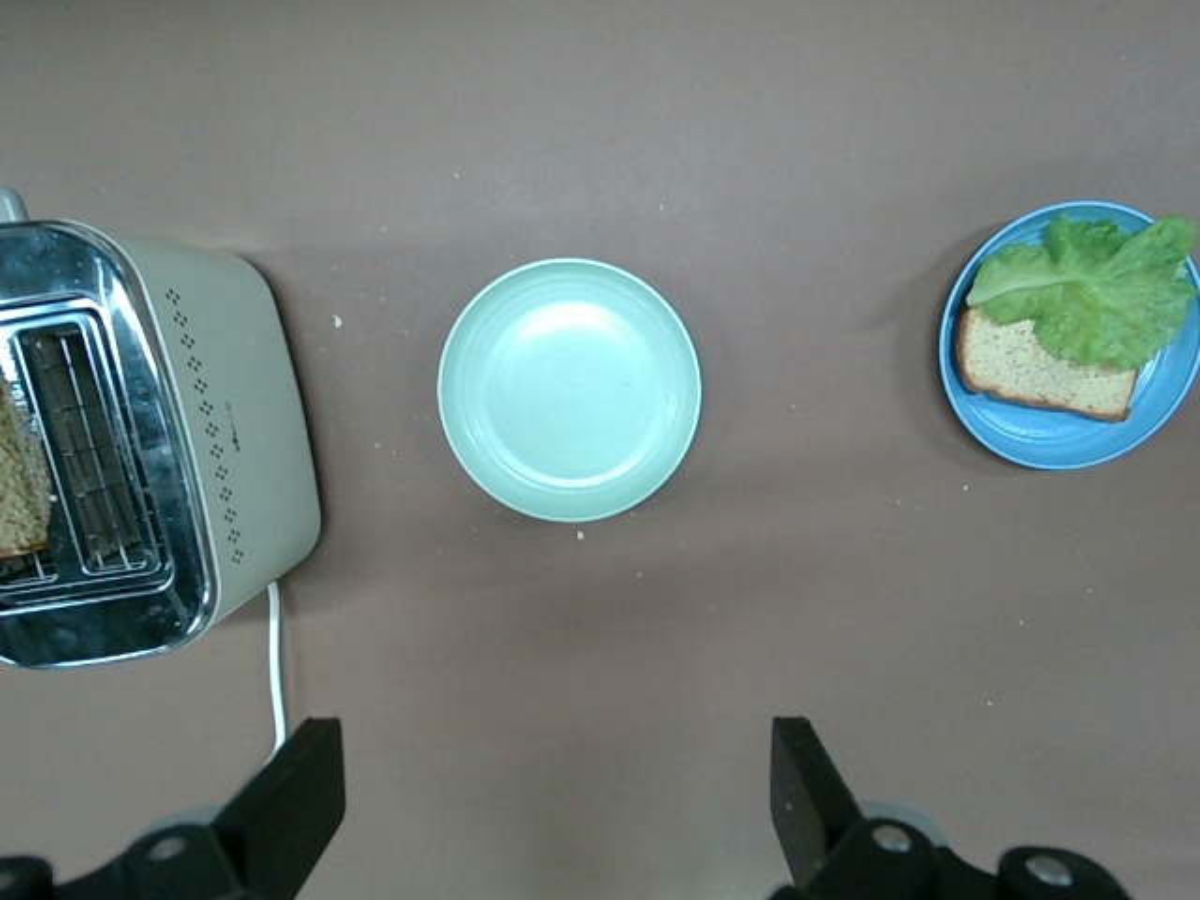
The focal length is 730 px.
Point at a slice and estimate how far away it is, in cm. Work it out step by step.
Pixel: (1005, 364)
Edges: (955, 345), (1133, 389)
Size in the image = √((1133 - 955)² + (389 - 345)²) = 183 px
Physical size ≈ 14.2 cm
Distance = focal length × physical size / size in the image = 730 × 14.2 / 183 = 56.6 cm
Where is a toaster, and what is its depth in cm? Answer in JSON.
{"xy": [147, 364], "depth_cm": 38.9}
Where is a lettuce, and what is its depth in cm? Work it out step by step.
Pixel: (1107, 295)
Edges: (1080, 364), (1082, 221)
Size in the image = √((1082 - 1080)² + (364 - 221)²) = 143 px
Physical size ≈ 10.4 cm
Distance = focal length × physical size / size in the image = 730 × 10.4 / 143 = 53.1 cm
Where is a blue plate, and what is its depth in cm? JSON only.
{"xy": [1039, 439], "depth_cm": 56.3}
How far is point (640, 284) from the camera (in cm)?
53.1
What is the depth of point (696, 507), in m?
0.585
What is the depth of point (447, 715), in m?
0.618
